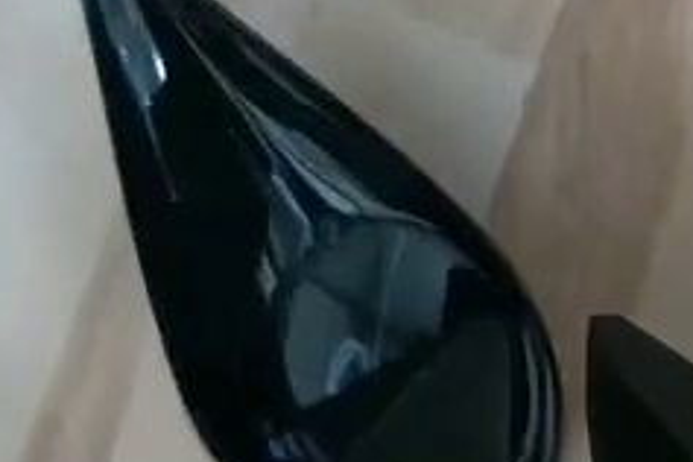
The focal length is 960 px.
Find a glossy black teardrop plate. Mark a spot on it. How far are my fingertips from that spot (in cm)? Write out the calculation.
Where the fingertips would meet: at (565, 366), depth ≈ 10.9 cm
Glossy black teardrop plate: at (320, 267), depth ≈ 11.5 cm
Forward = object depth - fingertip depth = 11.5 - 10.9 = 0.6 cm
Right of the fingertips ≈ -2.9 cm
Down from the fingertips ≈ -1.1 cm
Straight-line distance = sqrt(forward^2 + right^2 + down^2) = sqrt(0.6^2 + (-2.9)^2 + (-1.1)^2) = 3.2 cm
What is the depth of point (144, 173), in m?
0.116
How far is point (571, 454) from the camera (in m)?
0.122
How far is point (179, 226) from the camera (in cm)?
11.7
